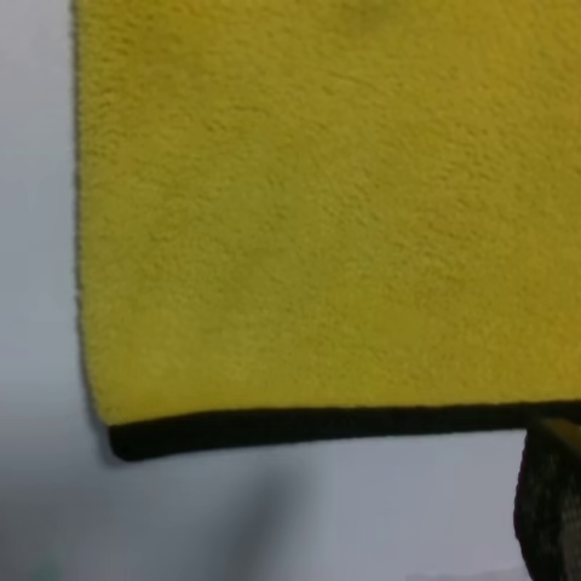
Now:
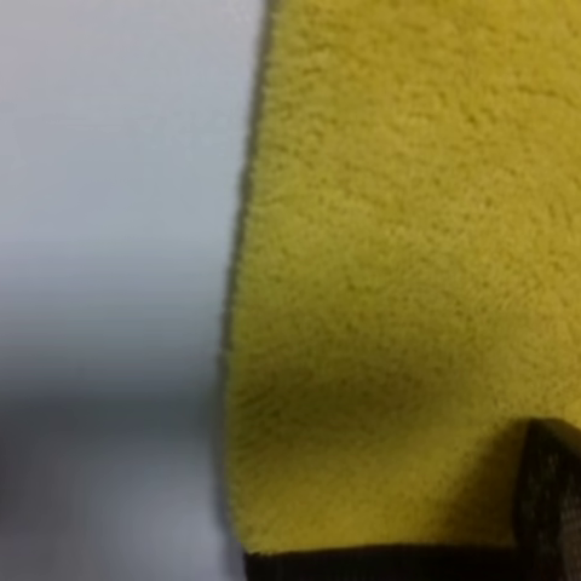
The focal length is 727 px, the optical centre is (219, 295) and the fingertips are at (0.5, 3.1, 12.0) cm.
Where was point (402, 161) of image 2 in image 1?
[171, 156]
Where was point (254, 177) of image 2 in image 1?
[81, 173]
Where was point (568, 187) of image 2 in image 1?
[276, 164]
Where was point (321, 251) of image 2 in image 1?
[129, 215]
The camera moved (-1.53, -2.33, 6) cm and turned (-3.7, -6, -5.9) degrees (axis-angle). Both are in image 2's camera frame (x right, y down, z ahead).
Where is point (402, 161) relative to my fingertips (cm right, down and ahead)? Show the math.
Same point in image 1: (171, 156)
Lens distortion: small
With the camera's turn undone = (171, 156) rotated by (3.7, 6, 5.9) degrees = (264, 106)
Disparity in x = 264 − 402 = -138 px
Pixels from centre = 264 − 219 = 45 px
Depth = (focal length × move right − pixels from centre × move ahead) ÷ disparity = (727 × (-1.53) − 45 × 6) ÷ (-138) = (-1112.31 − 270) ÷ (-138) = -1382.31 ÷ (-138) = 10.0 cm
Right of the camera = (x − centre x) × depth ÷ focal length = (402 − 219) × 10.0 ÷ 727 = 2.5 cm
Down from the camera = (y − centre y) × depth ÷ focal length = (161 − 295) × 10.0 ÷ 727 = -1.8 cm
From the fingertips = (right, down, depth) − fingertips = (2.5, -1.8, 10.0) − (0.5, 3.1, 12.0) = (2.0, -4.9, -2.0) cm
Between the fingers? no
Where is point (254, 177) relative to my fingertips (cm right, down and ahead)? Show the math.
Same point in image 1: (81, 173)
Lens distortion: small
With the camera's turn undone = (81, 173) rotated by (3.7, 6, 5.9) degrees = (173, 116)
Disparity in x = 173 − 254 = -81 px
Pixels from centre = 173 − 219 = -46 px
Depth = (focal length × move right − pixels from centre × move ahead) ÷ disparity = (727 × (-1.53) − (-46) × 6) ÷ (-81) = (-1112.31 − (-276)) ÷ (-81) = -836.31 ÷ (-81) = 10.3 cm
Right of the camera = (x − centre x) × depth ÷ focal length = (254 − 219) × 10.3 ÷ 727 = 0.5 cm
Down from the camera = (y − centre y) × depth ÷ focal length = (177 − 295) × 10.3 ÷ 727 = -1.7 cm
From the fingertips = (right, down, depth) − fingertips = (0.5, -1.7, 10.3) − (0.5, 3.1, 12.0) = (0.0, -4.8, -1.7) cm
Between the fingers? no
